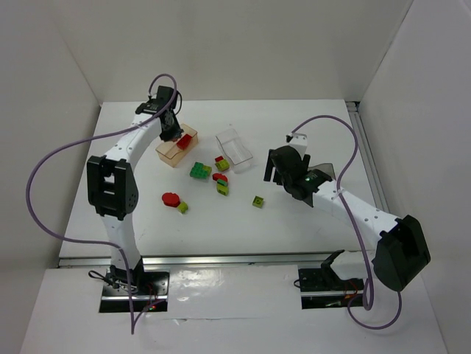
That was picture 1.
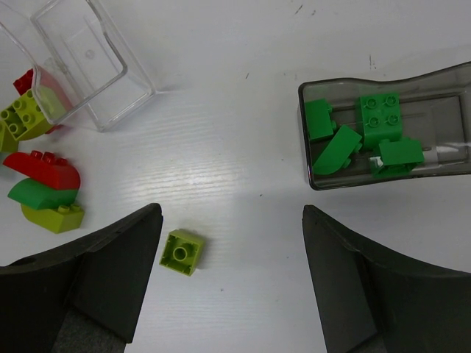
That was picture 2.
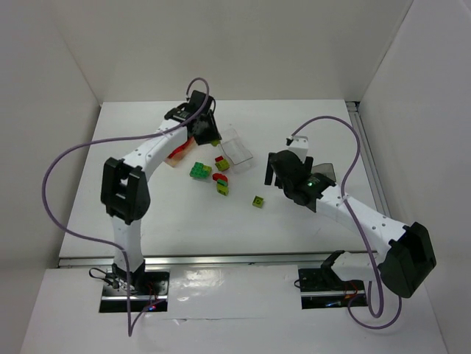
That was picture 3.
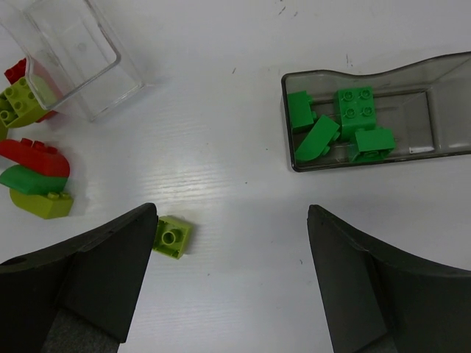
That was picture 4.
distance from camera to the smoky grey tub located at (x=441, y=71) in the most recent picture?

The smoky grey tub located at (x=441, y=71) in the most recent picture sits about 261 millimeters away.

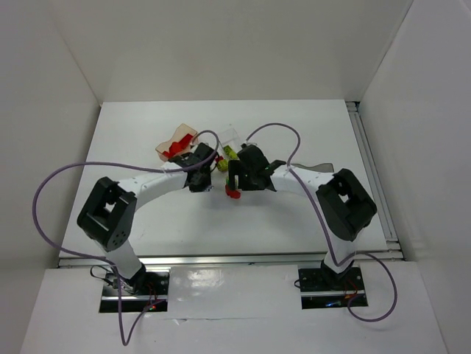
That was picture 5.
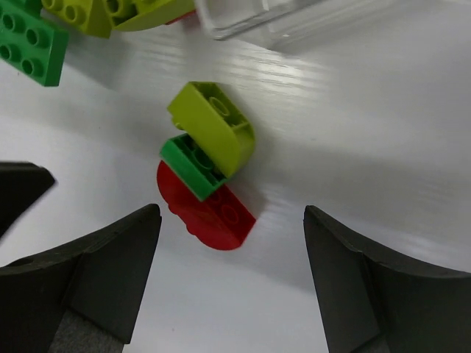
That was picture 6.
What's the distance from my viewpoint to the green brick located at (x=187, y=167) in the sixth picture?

Around 141 millimeters.

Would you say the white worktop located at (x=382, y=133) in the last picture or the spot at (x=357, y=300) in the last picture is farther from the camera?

The white worktop located at (x=382, y=133) in the last picture is further away.

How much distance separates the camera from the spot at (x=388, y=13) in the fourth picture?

Roughly 293 millimeters.

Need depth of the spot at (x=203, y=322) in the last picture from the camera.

About 223 millimeters.

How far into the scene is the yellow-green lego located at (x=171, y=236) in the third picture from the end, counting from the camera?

Estimated at 285 millimeters.

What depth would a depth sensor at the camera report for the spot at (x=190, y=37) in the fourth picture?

I'd estimate 304 millimeters.

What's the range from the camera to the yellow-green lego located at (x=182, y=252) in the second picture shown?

That's 274 millimeters.

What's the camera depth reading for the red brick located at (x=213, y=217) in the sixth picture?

Looks like 157 millimeters.

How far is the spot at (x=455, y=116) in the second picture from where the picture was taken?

Its depth is about 259 millimeters.

